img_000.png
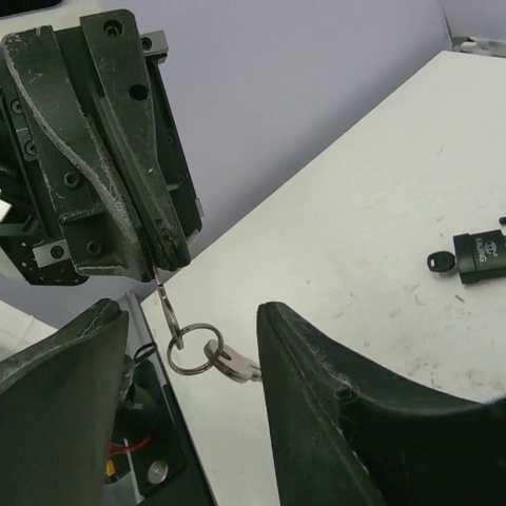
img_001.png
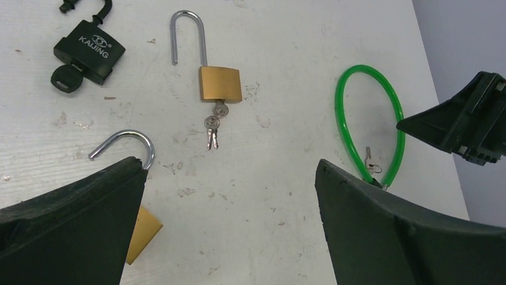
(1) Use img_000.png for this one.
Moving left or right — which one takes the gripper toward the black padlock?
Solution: Right.
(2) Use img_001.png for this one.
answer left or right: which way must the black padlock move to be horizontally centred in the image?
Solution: Right.
